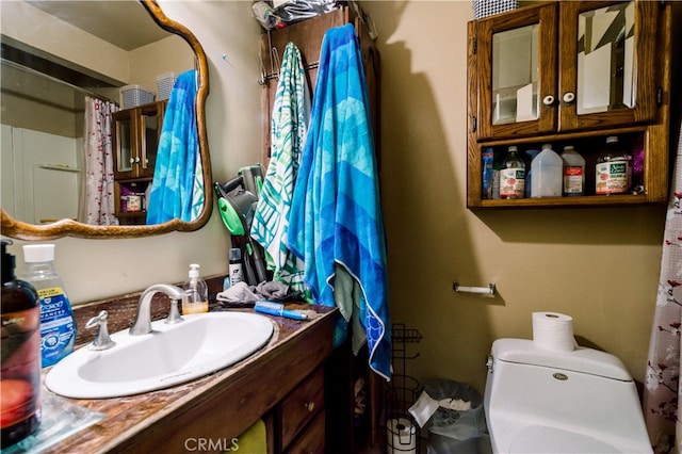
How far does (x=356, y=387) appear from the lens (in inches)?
46.9

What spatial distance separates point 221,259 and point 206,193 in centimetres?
25

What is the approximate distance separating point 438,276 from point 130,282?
1.17 meters

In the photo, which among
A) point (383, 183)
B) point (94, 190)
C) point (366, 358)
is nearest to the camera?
point (94, 190)

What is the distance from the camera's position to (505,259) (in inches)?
50.1

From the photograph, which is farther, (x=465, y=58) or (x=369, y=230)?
(x=465, y=58)

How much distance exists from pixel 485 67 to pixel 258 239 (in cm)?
103

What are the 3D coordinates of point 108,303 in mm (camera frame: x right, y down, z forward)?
(-566, 185, 728)

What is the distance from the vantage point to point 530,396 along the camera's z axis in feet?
3.26

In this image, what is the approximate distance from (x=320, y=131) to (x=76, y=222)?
2.38 feet

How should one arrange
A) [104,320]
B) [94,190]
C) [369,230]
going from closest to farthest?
[104,320], [94,190], [369,230]

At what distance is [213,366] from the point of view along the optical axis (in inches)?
21.4

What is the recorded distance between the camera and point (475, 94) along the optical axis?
111cm

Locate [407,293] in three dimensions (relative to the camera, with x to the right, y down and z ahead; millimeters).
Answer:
(320, 320, 1438)

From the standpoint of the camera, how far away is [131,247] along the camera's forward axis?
82cm

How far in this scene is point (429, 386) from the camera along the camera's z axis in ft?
4.37

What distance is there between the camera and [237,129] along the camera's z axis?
1.20 metres

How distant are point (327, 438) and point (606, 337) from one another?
3.72ft

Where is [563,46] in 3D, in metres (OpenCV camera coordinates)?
(0.74, -0.60, 1.00)

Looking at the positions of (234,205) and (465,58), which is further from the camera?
(465,58)

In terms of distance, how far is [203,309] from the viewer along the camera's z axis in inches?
34.3

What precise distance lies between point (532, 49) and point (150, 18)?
49.0 inches

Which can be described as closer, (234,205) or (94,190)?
(94,190)
